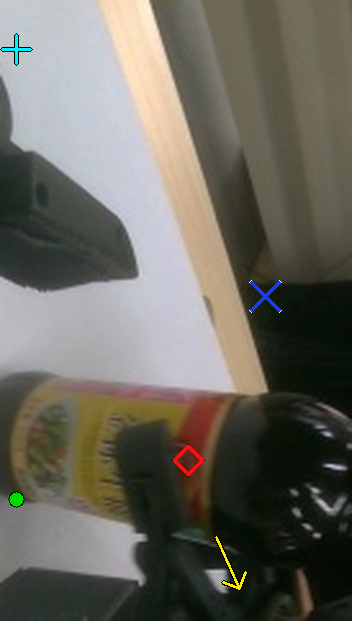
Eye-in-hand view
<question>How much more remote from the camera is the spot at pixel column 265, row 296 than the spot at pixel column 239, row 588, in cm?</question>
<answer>152.7</answer>
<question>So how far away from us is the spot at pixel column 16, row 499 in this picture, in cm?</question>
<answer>25.7</answer>
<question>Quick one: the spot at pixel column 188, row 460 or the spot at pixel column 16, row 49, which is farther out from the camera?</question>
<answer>spot at pixel column 16, row 49</answer>
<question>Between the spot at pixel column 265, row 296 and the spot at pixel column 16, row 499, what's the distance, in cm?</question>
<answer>154.4</answer>
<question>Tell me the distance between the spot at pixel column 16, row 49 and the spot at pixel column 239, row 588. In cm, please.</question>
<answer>28.3</answer>
